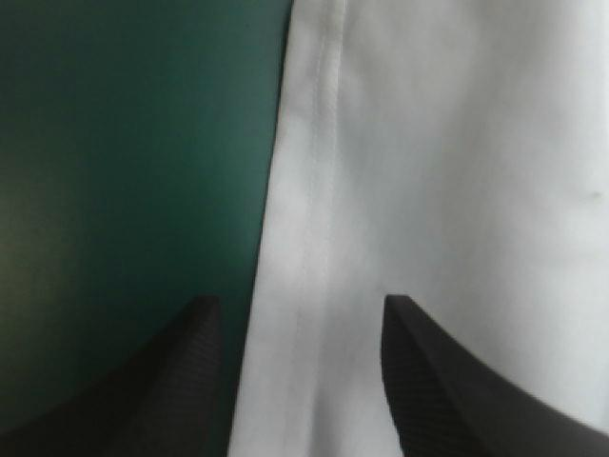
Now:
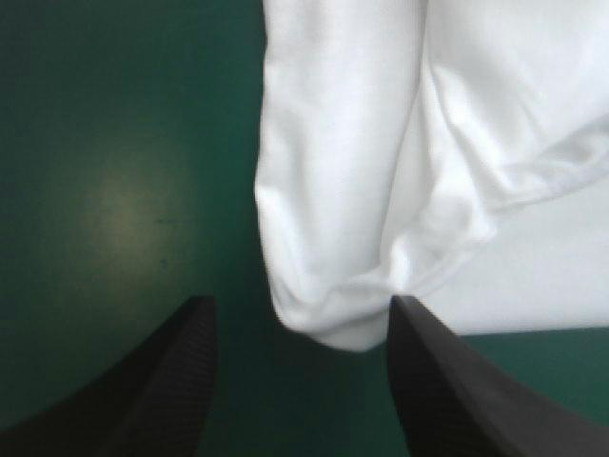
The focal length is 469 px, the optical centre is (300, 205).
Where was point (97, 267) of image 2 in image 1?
out of view
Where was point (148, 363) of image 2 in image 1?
on the gripper
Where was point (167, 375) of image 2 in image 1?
on the gripper
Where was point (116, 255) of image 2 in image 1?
out of view
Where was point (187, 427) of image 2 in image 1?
on the gripper
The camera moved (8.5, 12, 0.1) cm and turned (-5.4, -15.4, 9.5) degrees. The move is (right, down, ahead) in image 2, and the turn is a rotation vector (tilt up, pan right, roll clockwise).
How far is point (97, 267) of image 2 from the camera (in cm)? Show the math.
Match in image 1: out of view, so can't triangulate
Estimated depth ≈ 15.7 cm
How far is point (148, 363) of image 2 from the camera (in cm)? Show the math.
Match in image 1: it moves with the camera, so can't triangulate
Estimated depth ≈ 8.4 cm
